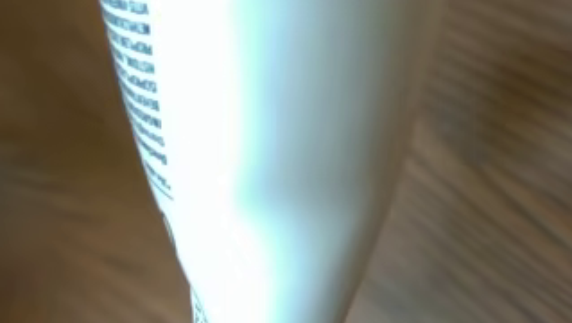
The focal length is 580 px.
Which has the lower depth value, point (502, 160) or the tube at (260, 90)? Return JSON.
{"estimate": "tube at (260, 90)"}
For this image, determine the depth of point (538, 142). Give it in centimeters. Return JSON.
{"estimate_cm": 22.8}
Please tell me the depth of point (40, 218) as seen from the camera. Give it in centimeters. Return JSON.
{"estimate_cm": 37.5}
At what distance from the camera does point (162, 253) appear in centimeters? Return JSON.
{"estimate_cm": 32.6}
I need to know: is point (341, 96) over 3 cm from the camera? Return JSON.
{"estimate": true}
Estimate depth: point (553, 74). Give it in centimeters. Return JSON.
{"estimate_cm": 22.4}
